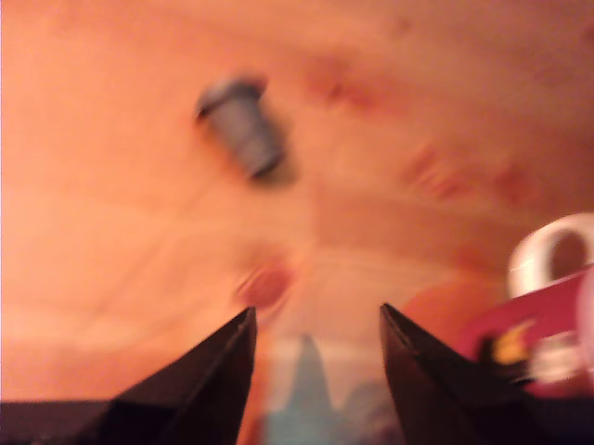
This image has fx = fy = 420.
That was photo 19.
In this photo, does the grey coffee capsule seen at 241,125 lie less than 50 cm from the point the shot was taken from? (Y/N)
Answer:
Y
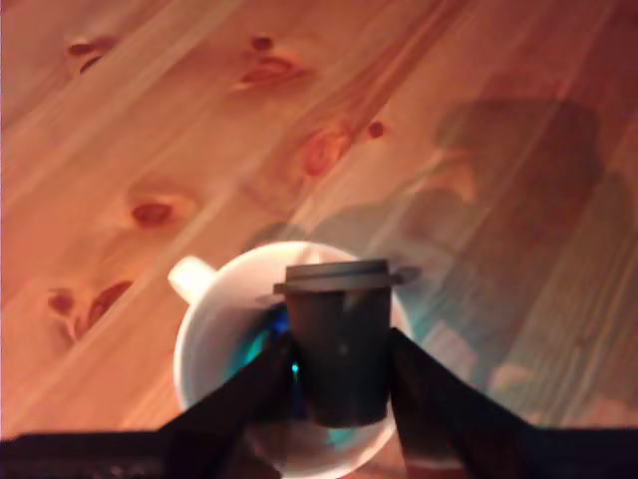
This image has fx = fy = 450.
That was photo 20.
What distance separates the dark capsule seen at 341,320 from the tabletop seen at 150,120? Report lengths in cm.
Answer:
24.3
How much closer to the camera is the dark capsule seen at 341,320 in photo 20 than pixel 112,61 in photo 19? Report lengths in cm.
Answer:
11.1
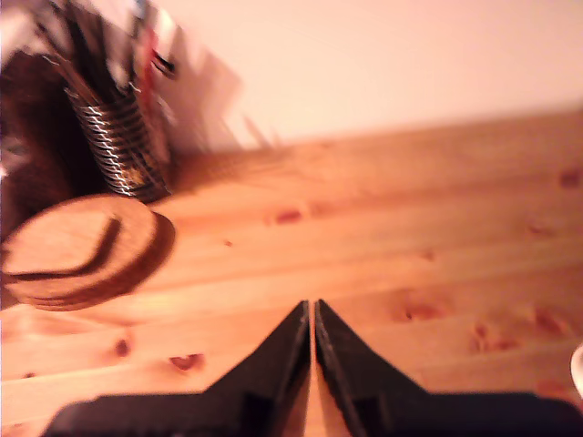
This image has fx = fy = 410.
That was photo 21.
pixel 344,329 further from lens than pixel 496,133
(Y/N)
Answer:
N
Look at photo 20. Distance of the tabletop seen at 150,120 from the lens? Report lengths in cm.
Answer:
29.7
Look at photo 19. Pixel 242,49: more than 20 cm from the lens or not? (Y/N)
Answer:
Y
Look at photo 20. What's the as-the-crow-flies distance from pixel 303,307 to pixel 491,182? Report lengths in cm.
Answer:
20.5
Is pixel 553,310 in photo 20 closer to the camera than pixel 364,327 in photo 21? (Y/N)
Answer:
Y
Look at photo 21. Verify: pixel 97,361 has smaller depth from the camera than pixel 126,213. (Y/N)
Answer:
Y
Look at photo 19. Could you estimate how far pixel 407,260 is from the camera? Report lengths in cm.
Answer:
23.5
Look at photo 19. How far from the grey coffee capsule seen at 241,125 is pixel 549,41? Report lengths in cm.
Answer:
38.4
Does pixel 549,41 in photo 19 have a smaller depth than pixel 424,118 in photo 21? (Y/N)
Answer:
Y
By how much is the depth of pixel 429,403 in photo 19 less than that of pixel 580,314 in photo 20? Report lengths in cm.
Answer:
15.6
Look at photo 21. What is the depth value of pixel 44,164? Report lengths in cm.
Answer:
53.6
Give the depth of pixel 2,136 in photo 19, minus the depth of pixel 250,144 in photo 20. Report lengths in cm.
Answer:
-10.7
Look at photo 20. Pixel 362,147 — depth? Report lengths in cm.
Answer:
28.8
